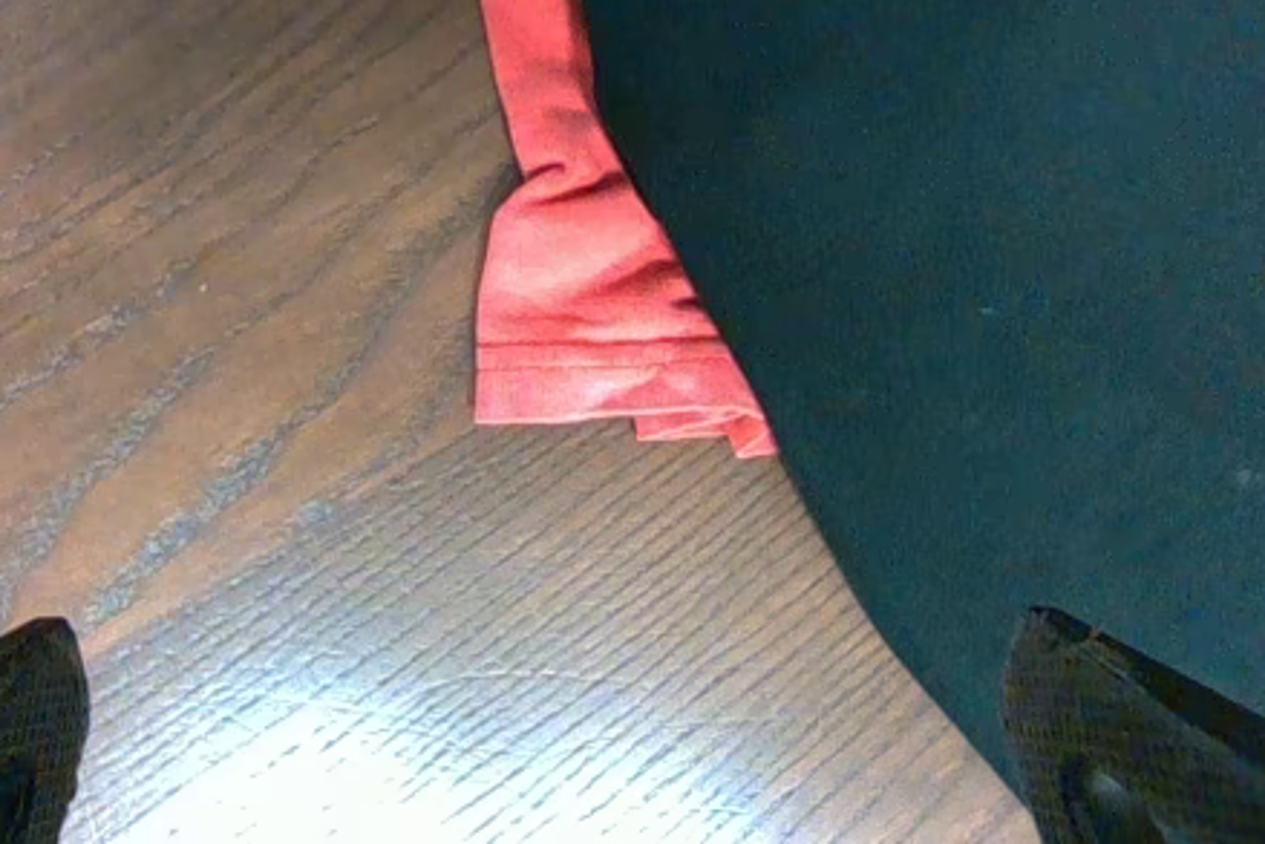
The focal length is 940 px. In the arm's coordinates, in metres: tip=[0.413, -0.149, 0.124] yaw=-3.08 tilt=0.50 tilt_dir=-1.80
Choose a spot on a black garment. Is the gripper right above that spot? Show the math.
Black garment: at (1035, 79)
Where the gripper would land: (455, 521)
Gap right in the image: about 0.148 m
Gap up in the image: about 0.112 m
Image right, in the arm's axes = (cos(yaw), sin(yaw)) = (cos(-3.08), sin(-3.08)) = (-0.998, -0.062)
Image up, in the arm's axes = (-sin(yaw), cos(yaw)) = (0.062, -0.998)
Move = gap right * image right + gap up * image up = 0.148 * (-0.998, -0.062) + 0.112 * (0.062, -0.998) = (-0.141, -0.121) m
Goal = tip + move = (0.413, -0.149) + (-0.141, -0.121) = (0.272, -0.270) m
Distance to move = sqrt((-0.141)^2 + (-0.121)^2) = 0.186 m
Lined up (within 0.02 m)? 0.186 >= 0.02, so no
